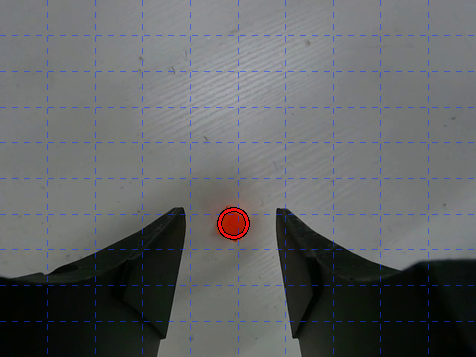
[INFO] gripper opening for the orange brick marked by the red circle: 16 millimeters
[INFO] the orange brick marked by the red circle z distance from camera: 172 millimeters
